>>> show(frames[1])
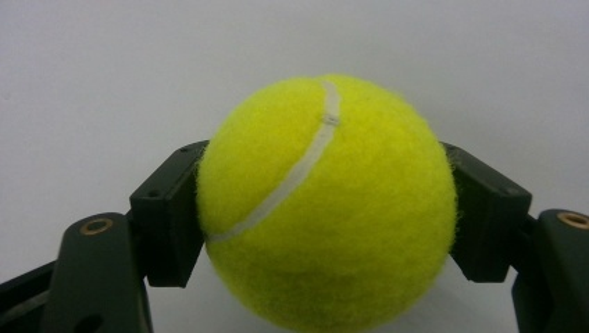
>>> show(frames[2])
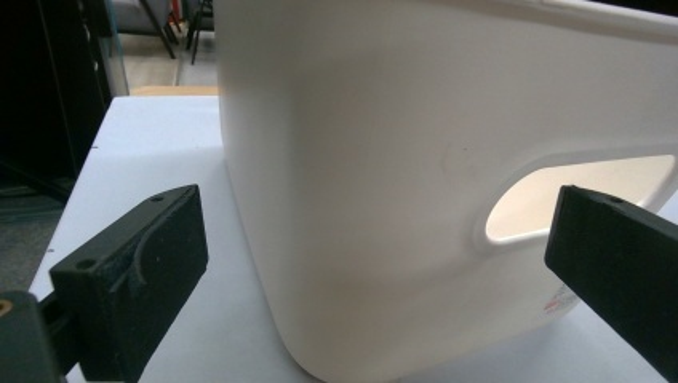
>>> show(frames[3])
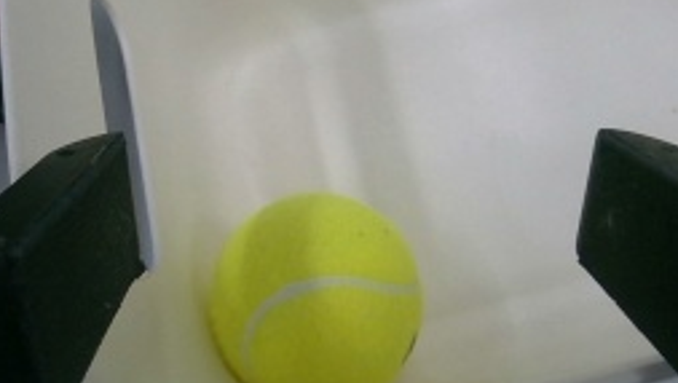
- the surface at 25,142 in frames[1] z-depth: 0.164m
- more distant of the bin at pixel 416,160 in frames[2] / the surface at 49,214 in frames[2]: the surface at 49,214 in frames[2]
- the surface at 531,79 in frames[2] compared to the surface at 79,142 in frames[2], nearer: the surface at 531,79 in frames[2]
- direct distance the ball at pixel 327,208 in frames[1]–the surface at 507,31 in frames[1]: 0.149m
